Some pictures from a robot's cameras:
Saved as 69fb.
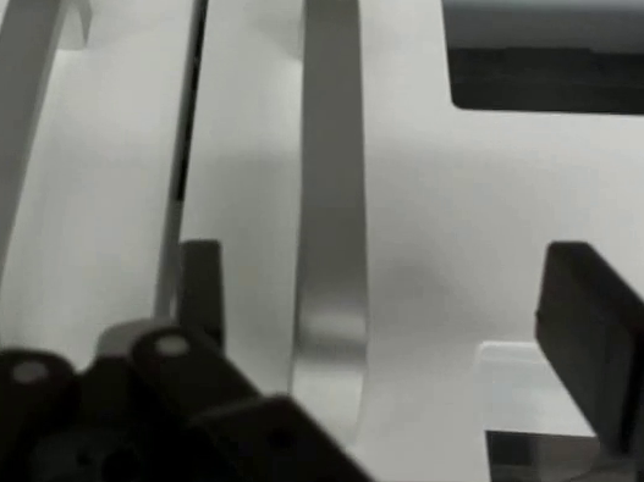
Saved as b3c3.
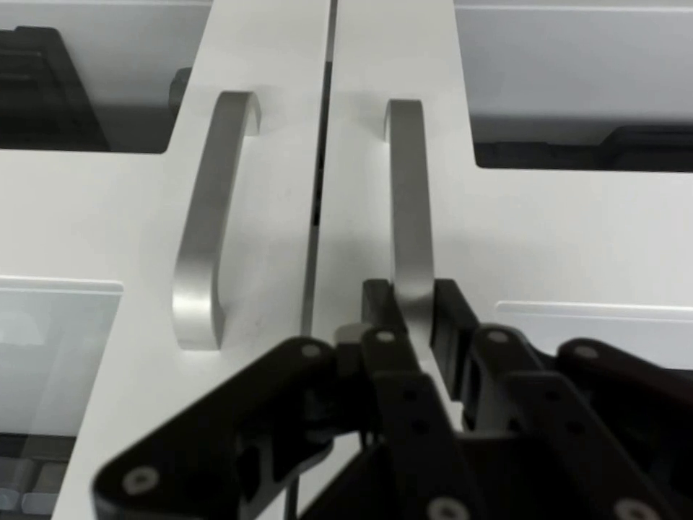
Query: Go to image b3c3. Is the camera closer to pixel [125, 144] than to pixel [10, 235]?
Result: Nope
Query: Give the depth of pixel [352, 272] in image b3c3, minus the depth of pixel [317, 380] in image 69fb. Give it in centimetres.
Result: 2.9 centimetres
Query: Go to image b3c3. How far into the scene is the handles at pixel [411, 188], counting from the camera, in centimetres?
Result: Approximately 18.4 centimetres
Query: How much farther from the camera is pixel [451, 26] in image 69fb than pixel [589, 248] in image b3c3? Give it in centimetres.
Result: 27.0 centimetres
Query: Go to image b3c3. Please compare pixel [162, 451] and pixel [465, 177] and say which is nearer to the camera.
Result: Pixel [162, 451]
